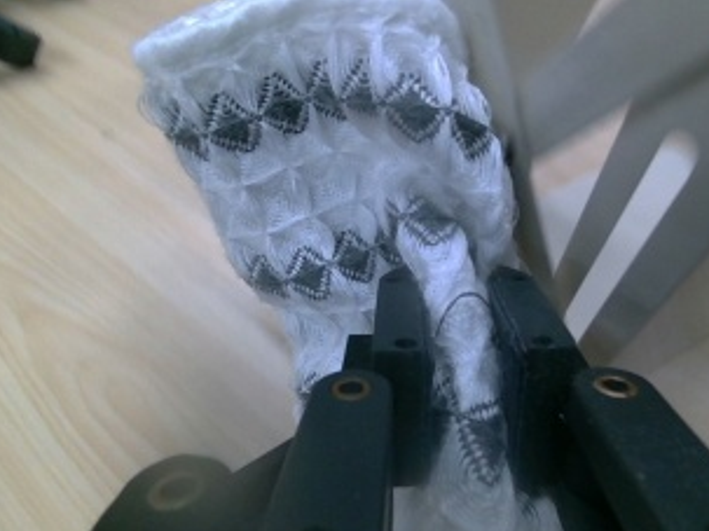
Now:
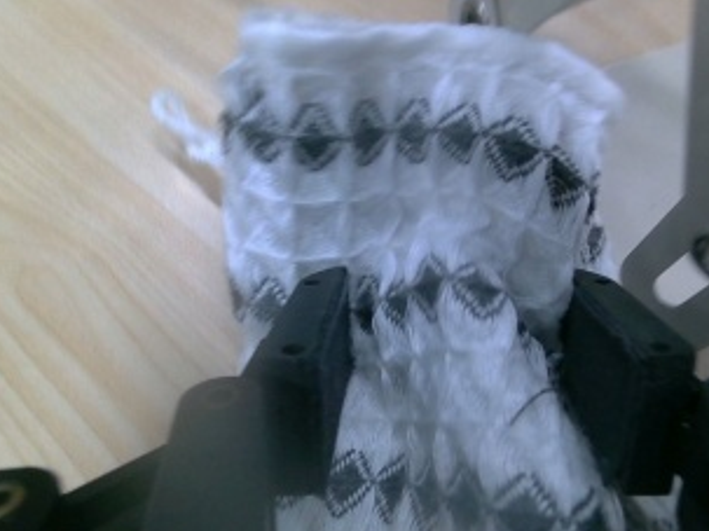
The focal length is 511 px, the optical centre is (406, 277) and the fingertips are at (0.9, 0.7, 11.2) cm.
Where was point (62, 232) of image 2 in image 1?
[135, 353]
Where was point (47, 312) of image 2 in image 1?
[129, 411]
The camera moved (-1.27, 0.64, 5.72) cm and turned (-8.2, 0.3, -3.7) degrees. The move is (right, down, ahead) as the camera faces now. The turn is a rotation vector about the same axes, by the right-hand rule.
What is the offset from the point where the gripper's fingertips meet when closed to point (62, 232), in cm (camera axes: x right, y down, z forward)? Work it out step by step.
Match in image 1: (135, 353)
Lens distortion: small
With the camera's turn undone = (135, 353) rotated by (8.2, -0.3, 3.7) degrees = (132, 262)
Disparity in x = 132 - 62 = 70 px
Pixels from centre = 132 - 406 = -274 px
Depth = (focal length * move right - pixels from centre * move ahead) / disparity = (511 * (-1.27) - (-274) * 5.72) / 70 = (-648.97 - (-1567.28)) / 70 = 918.31 / 70 = 13.1 cm
Right of the camera = (x - centre x) * depth / focal length = (62 - 406) * 13.1 / 511 = -8.8 cm
Down from the camera = (y - centre y) * depth / focal length = (232 - 277) * 13.1 / 511 = -1.2 cm
From the fingertips = (right, down, depth) - fingertips = (-8.8, -1.2, 13.1) - (0.9, 0.7, 11.2) = (-9.7, -1.9, 1.9) cm
Between the fingers? no
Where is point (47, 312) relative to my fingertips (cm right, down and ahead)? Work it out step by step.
Match in image 1: (129, 411)
Lens distortion: small
With the camera's turn undone = (129, 411) rotated by (8.2, -0.3, 3.7) degrees = (127, 318)
Disparity in x = 127 - 47 = 80 px
Pixels from centre = 127 - 406 = -279 px
Depth = (focal length * move right - pixels from centre * move ahead) / disparity = (511 * (-1.27) - (-279) * 5.72) / 80 = (-648.97 - (-1595.88)) / 80 = 946.91 / 80 = 11.8 cm
Right of the camera = (x - centre x) * depth / focal length = (47 - 406) * 11.8 / 511 = -8.3 cm
Down from the camera = (y - centre y) * depth / focal length = (312 - 277) * 11.8 / 511 = 0.8 cm
From the fingertips = (right, down, depth) - fingertips = (-8.3, 0.8, 11.8) - (0.9, 0.7, 11.2) = (-9.2, 0.1, 0.6) cm
Between the fingers? no
